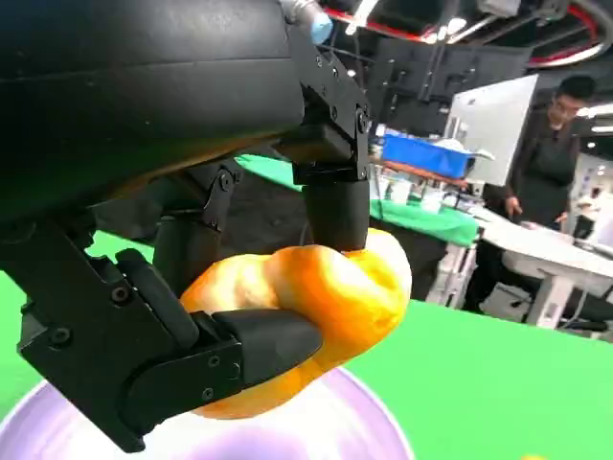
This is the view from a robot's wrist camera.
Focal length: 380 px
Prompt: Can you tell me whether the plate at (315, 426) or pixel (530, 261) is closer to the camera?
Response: The plate at (315, 426) is closest.

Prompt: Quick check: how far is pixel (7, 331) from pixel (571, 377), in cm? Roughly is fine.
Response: My estimate is 53 cm.

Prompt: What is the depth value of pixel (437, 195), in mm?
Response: Estimated at 942 mm.

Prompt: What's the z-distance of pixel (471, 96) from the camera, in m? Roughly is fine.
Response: About 1.43 m.

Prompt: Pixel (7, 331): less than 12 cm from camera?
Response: No.

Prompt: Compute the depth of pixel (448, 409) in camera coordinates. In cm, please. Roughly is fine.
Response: Its depth is about 30 cm.

